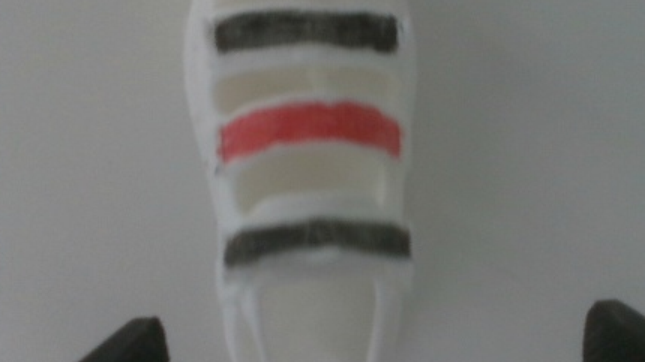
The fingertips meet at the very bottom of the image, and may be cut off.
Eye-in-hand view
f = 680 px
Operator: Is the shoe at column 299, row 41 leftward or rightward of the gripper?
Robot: left
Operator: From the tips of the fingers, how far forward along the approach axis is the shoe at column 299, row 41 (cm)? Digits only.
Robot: 5.5
